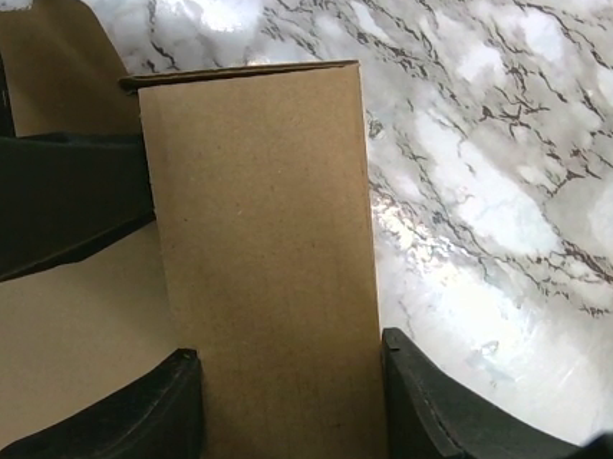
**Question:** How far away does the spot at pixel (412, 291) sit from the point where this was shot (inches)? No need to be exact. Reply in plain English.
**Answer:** The camera is 9 in from the spot at pixel (412, 291).

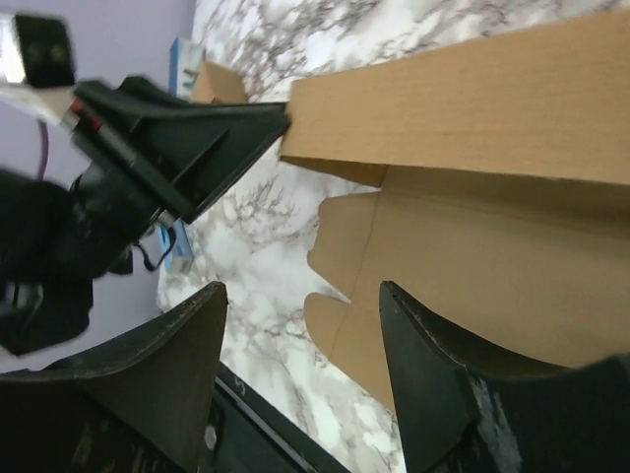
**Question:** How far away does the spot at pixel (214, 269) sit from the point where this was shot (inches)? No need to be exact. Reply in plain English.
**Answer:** The camera is 21 in from the spot at pixel (214, 269).

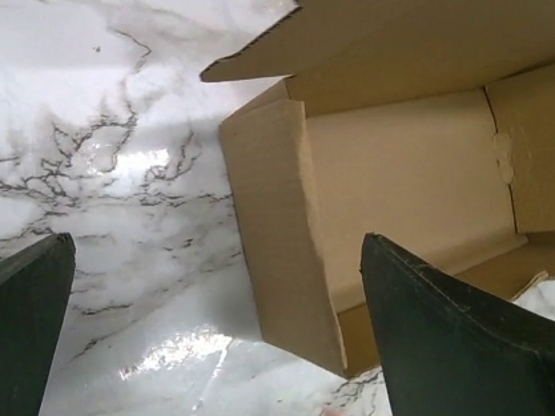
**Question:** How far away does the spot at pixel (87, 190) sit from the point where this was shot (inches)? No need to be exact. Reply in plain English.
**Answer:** The camera is 7 in from the spot at pixel (87, 190).

